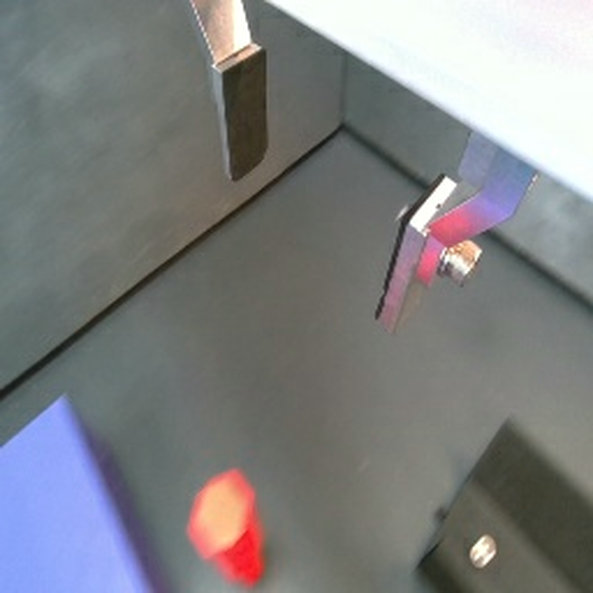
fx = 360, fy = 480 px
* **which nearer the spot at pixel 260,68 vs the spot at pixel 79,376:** The spot at pixel 260,68
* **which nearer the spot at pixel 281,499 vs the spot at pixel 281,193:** The spot at pixel 281,499
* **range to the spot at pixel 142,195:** 13 inches
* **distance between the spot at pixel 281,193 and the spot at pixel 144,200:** 5 inches
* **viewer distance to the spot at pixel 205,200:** 14 inches
